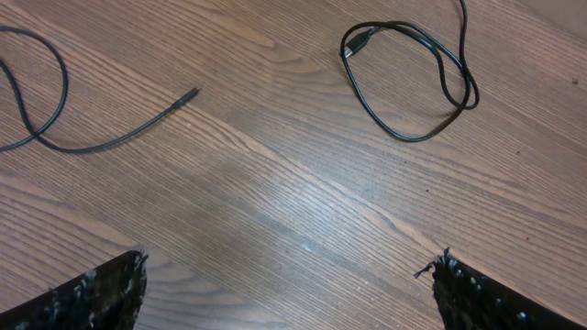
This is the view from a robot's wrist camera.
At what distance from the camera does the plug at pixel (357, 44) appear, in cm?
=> 38.6 centimeters.
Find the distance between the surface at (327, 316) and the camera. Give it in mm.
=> 329 millimeters.
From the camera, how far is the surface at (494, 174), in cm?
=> 38.4 centimeters.
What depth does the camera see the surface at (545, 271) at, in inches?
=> 14.6 inches.
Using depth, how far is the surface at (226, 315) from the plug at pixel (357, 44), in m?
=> 0.360 meters.
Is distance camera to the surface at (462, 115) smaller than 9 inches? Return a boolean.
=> False
